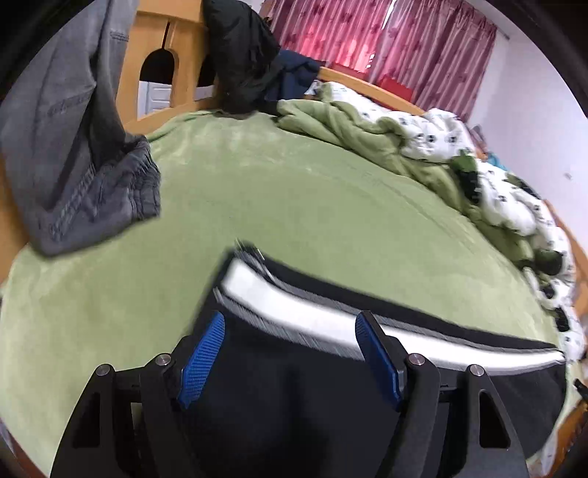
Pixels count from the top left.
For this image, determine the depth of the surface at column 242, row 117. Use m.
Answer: The surface at column 242, row 117 appears at a camera distance of 0.639 m.
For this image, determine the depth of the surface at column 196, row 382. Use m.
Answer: The surface at column 196, row 382 appears at a camera distance of 0.071 m.
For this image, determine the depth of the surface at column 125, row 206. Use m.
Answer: The surface at column 125, row 206 appears at a camera distance of 0.212 m.
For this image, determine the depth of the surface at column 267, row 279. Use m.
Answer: The surface at column 267, row 279 appears at a camera distance of 0.199 m.
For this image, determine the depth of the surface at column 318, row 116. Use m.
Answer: The surface at column 318, row 116 appears at a camera distance of 0.626 m.
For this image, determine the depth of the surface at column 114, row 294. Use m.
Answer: The surface at column 114, row 294 appears at a camera distance of 0.164 m.
